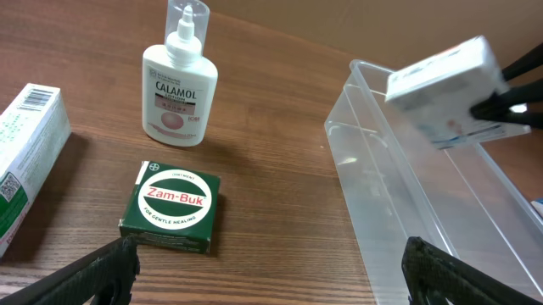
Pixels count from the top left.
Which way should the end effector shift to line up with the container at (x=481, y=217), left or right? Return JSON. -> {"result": "right"}
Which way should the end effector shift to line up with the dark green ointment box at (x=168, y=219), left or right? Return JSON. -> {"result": "left"}
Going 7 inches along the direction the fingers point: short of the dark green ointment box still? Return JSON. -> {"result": false}
